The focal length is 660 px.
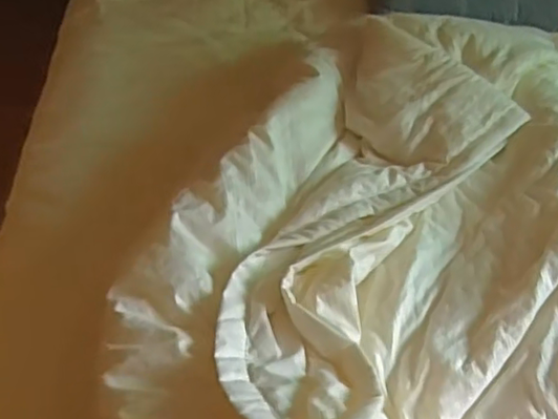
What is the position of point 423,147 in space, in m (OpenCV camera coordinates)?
(0.228, -0.099, 1.020)

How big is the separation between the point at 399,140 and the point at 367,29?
24.9 cm

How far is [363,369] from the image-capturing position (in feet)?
2.360

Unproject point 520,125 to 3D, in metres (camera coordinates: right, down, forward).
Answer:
(0.391, -0.138, 1.018)

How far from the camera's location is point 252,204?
95.2 centimetres

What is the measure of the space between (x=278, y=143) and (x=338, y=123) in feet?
0.432

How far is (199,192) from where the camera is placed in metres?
0.944

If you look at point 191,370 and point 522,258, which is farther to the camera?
point 522,258

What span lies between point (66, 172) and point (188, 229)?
323 mm

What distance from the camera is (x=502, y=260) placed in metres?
0.897

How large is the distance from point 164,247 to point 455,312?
380 mm

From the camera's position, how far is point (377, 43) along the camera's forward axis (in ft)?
3.723

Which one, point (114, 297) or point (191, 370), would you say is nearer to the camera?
point (191, 370)

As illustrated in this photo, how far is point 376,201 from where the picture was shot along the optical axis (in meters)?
0.954

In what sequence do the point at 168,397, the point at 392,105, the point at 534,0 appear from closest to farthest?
the point at 168,397 < the point at 392,105 < the point at 534,0

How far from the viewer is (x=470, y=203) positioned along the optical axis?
0.980m

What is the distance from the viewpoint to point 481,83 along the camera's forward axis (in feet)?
3.460

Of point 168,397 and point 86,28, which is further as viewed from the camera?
point 86,28

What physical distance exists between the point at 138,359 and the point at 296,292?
0.652 feet

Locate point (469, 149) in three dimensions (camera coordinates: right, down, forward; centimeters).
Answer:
(29.7, -9.5, 99.6)

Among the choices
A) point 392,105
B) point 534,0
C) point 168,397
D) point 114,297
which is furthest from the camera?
point 534,0

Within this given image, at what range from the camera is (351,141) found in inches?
42.45

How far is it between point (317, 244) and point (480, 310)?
9.36 inches
